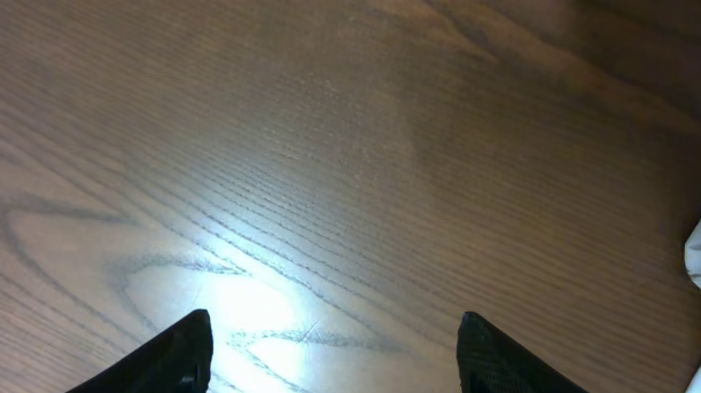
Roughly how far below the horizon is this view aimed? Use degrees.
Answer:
83 degrees
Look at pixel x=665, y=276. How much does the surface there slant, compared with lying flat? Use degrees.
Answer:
0 degrees
